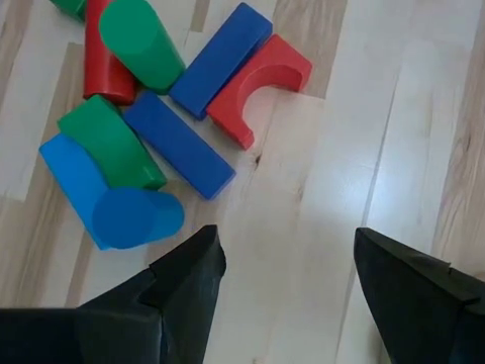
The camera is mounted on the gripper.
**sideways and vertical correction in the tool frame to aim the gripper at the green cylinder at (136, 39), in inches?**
left: 2.8, up: 2.6

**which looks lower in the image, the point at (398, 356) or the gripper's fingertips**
The point at (398, 356).

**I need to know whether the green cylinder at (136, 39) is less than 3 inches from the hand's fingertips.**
No.

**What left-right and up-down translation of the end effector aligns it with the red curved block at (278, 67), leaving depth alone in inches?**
left: 0.0, up: 2.1

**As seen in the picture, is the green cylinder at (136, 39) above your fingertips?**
Yes.

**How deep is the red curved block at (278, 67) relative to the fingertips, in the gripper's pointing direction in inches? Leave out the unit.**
4.1

